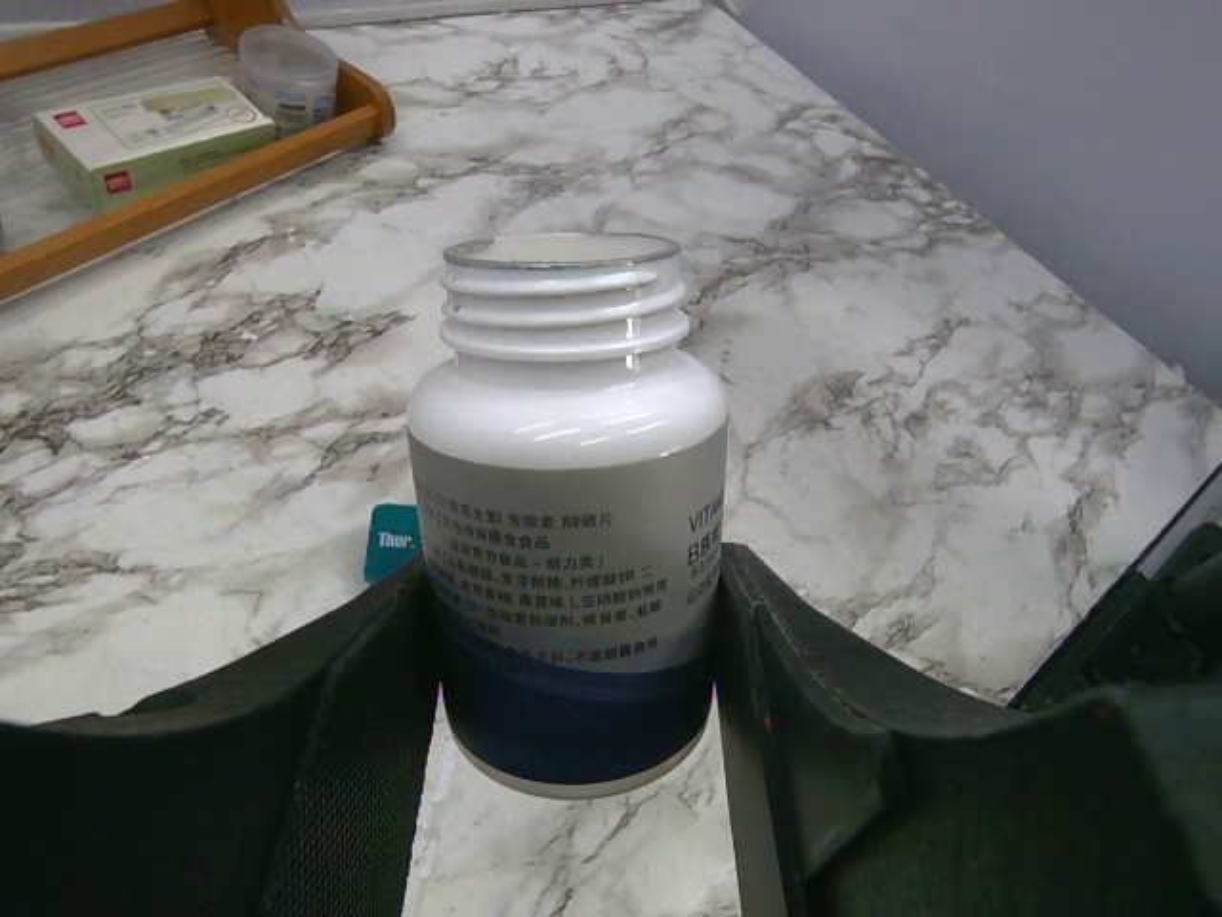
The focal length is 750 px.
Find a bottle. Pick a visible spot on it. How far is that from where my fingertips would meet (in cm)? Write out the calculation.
Where the fingertips would meet: pixel (581, 561), depth ~ 14.9 cm
Bottle: pixel (566, 438), depth ~ 10.1 cm
Ahead = object depth - fingertip depth = 10.1 - 14.9 = -4.8 cm
Right of the fingertips ~ 0.0 cm
Down from the fingertips ~ -2.3 cm
Straight-line distance = sqrt(ahead**2 + right**2 + down**2) = sqrt((-4.8)**2 + 0.0**2 + (-2.3)**2) = 5.3 cm
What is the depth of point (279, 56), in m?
0.478
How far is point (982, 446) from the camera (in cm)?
51.6
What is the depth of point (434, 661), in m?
0.128
